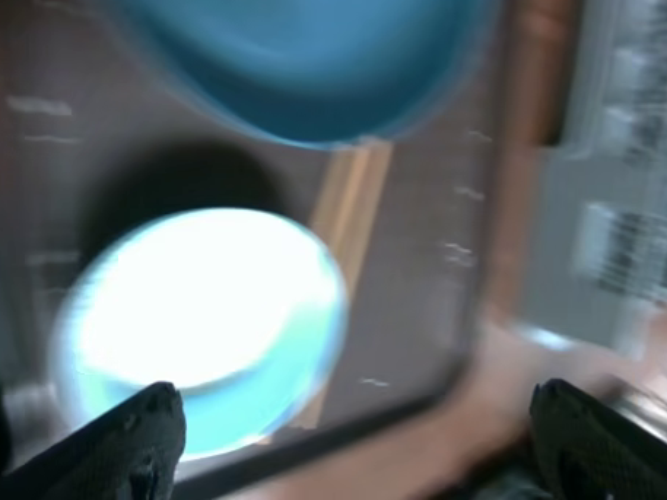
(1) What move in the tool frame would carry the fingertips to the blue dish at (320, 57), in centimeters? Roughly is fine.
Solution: The gripper should go 2 cm left, 5 cm up and 20 cm forward.
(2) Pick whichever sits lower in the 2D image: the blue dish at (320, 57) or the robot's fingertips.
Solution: The robot's fingertips are lower in the 2D image.
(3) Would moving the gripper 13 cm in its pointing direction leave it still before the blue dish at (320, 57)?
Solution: yes
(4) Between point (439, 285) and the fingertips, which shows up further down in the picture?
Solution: The fingertips are further down in the picture.
